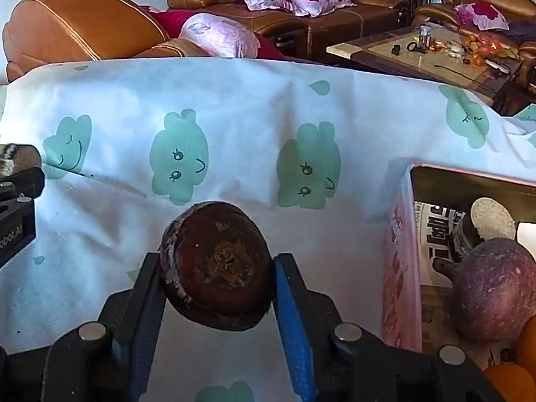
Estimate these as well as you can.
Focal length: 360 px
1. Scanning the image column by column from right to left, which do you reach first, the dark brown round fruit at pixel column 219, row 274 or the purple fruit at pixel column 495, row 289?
the purple fruit
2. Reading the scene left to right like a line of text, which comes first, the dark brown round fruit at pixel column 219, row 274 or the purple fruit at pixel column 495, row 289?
the dark brown round fruit
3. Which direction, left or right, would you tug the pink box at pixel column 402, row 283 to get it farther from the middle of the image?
right
